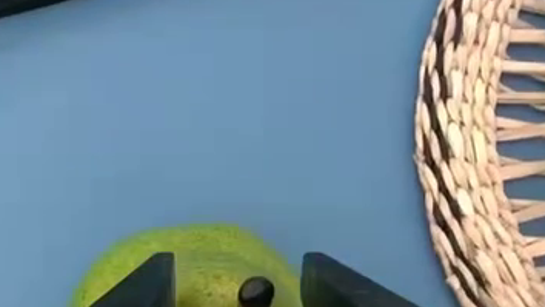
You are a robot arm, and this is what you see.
> What's the depth to the point at (379, 153)?
(1) 20.3 cm
(2) 14.0 cm
1
> What's the depth to the point at (210, 0)?
(1) 10.3 cm
(2) 48.1 cm
(3) 22.3 cm
3
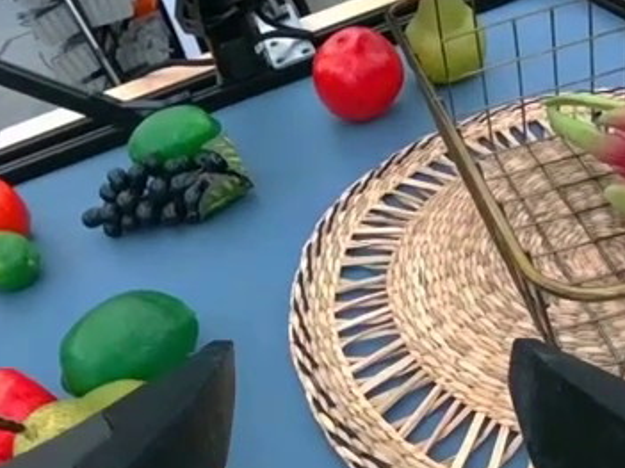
> What's the depth to the point at (608, 353)?
(1) 99.1 cm
(2) 52.9 cm
(3) 28.2 cm
3
> What's the depth to the point at (41, 294)?
(1) 32.4 cm
(2) 47.2 cm
2
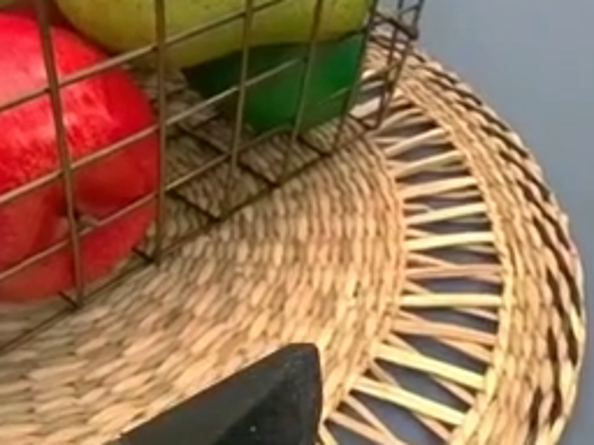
> What's the depth to the point at (332, 191)?
(1) 14.5 cm
(2) 29.8 cm
2
> What's the depth to the point at (430, 59)?
(1) 132.3 cm
(2) 69.4 cm
(3) 36.5 cm
3
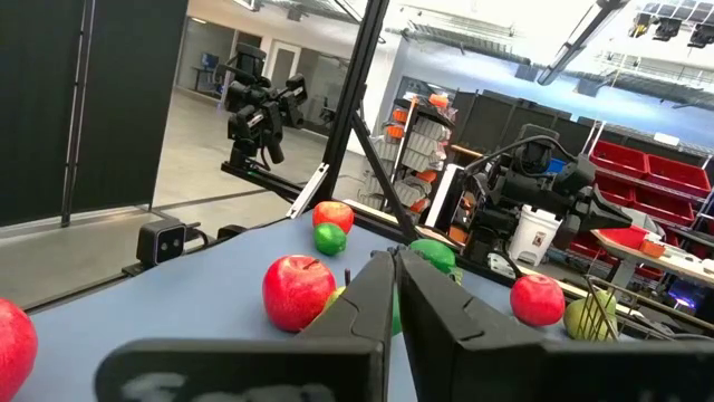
> What's the depth to the point at (132, 135)?
(1) 636.1 cm
(2) 371.7 cm
(3) 217.2 cm
3
> What's the depth to the point at (34, 21)?
(1) 82.3 cm
(2) 156.9 cm
(3) 43.2 cm
(4) 299.0 cm
2
